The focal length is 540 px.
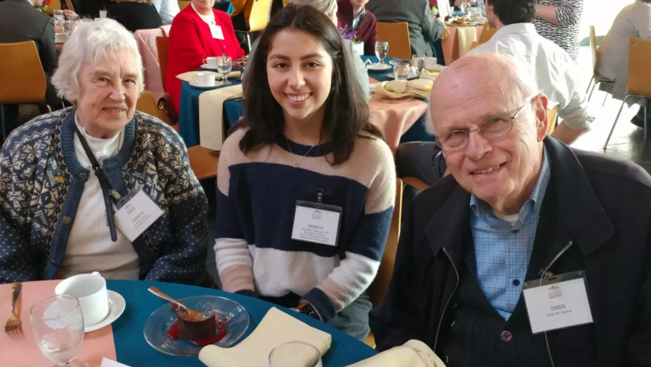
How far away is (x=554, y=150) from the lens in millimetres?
1281

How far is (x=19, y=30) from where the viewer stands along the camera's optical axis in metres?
4.52

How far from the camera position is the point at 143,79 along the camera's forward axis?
6.01ft

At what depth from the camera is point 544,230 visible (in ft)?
4.03

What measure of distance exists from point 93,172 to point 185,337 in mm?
755

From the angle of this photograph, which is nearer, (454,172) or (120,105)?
(454,172)

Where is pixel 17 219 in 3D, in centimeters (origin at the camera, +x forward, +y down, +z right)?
(168, 11, -96)

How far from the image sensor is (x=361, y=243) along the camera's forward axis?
1731 millimetres

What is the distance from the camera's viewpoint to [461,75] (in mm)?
1199

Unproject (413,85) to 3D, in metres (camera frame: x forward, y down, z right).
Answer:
(3.33, -0.61, 0.55)

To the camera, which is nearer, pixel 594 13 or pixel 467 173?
pixel 467 173

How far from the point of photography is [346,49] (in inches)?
69.0

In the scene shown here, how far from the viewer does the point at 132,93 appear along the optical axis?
173cm

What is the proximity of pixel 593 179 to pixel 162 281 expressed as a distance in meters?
1.25

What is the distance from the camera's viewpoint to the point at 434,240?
1344 mm

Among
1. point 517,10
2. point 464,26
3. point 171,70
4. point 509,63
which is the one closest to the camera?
point 509,63

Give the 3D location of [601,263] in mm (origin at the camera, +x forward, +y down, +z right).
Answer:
(1170, 173, 599)

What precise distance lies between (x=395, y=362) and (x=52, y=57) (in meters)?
4.72

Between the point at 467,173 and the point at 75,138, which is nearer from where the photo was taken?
the point at 467,173

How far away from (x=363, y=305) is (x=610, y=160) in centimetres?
89

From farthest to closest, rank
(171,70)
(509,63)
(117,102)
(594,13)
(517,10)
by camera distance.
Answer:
(594,13)
(171,70)
(517,10)
(117,102)
(509,63)

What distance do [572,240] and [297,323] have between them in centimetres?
63

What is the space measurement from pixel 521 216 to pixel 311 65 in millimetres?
785
